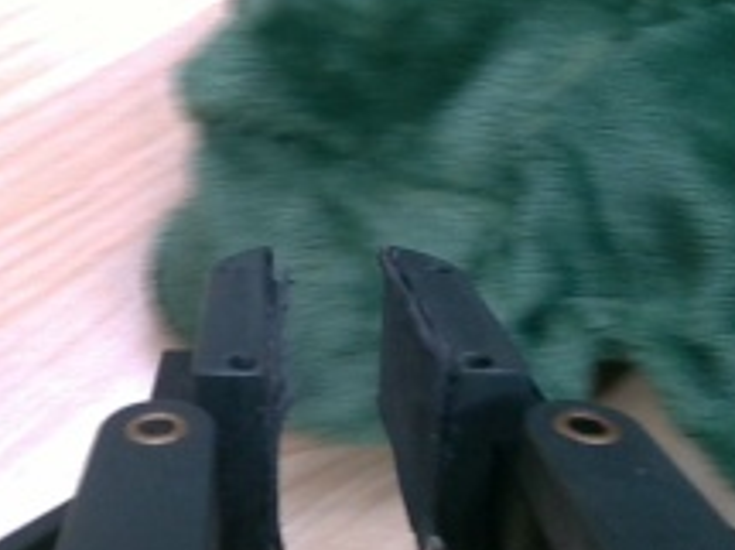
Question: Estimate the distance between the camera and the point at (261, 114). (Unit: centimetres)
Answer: ~14.5 centimetres.

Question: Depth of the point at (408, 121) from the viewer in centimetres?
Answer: ~15.7 centimetres.

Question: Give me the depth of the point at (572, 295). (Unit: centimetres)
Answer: ~15.6 centimetres.

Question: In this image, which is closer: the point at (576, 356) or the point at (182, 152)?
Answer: The point at (576, 356).

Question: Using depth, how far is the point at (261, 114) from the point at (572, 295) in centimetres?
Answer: ~7.2 centimetres.

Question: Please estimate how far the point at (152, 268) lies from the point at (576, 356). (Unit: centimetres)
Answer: ~8.9 centimetres.

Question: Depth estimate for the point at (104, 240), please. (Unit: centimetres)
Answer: ~16.7 centimetres.

